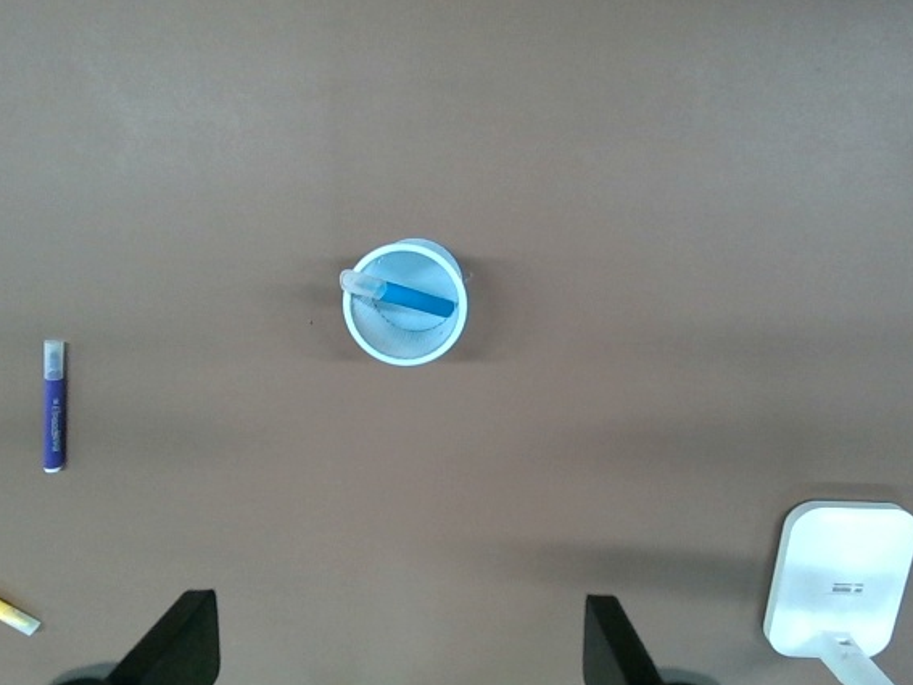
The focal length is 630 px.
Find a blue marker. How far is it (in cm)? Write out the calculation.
Location: (52, 347)
Edge pixels: (53, 340), (53, 471)
Size in the image = 471 − 340 = 131 px
Actual size ≈ 12.9 cm
Distance = focal length × actual size ÷ size in the image = 630 × 12.9 ÷ 131 = 62.0 cm
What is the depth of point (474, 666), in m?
0.658
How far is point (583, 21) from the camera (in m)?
0.482
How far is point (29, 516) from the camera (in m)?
0.628
